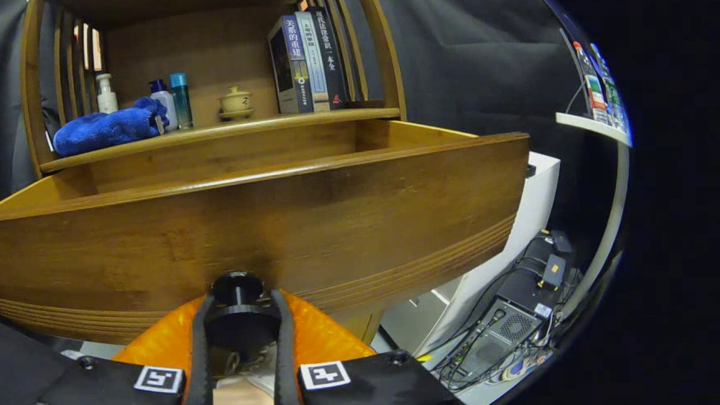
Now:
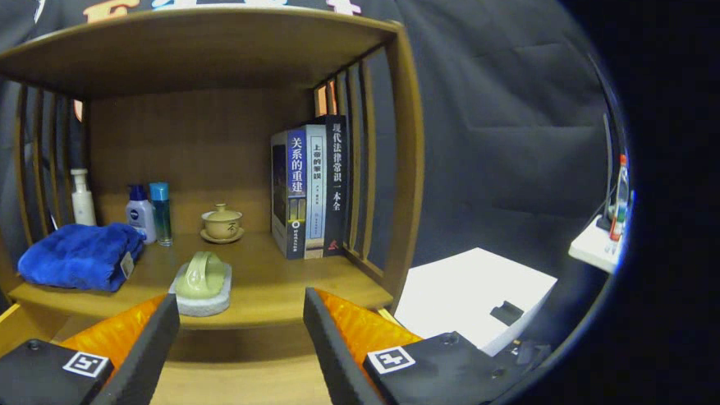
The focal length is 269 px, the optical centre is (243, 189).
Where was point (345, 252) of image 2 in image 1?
[348, 104]
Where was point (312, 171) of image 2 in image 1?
[306, 41]
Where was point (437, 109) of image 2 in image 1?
[414, 32]
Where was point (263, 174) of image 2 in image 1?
[265, 66]
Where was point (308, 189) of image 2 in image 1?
[306, 53]
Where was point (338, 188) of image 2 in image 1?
[330, 53]
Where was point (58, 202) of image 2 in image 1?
[87, 102]
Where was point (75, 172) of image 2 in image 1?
[100, 77]
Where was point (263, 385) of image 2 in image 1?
hidden
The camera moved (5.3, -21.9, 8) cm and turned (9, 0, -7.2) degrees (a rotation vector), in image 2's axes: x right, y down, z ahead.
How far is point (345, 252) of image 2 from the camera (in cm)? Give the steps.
Match in image 1: (348, 104)
Lens distortion: too large to triangulate
Depth ≈ 45.0 cm
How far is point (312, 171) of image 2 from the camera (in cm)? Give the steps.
Match in image 1: (306, 41)
Lens distortion: too large to triangulate
Depth ≈ 43.5 cm
